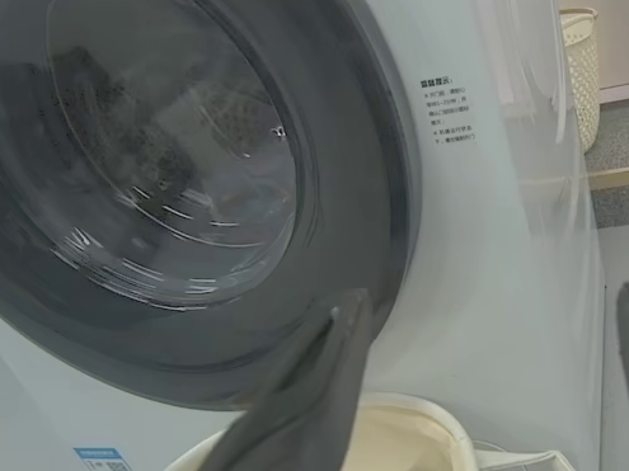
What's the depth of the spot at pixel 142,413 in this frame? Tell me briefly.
The camera is 754 mm from the spot at pixel 142,413.
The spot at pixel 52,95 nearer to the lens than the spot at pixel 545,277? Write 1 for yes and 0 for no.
0
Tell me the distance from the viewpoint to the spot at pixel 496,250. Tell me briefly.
Depth: 473 mm.
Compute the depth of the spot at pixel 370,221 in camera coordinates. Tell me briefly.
Close to 466 mm.
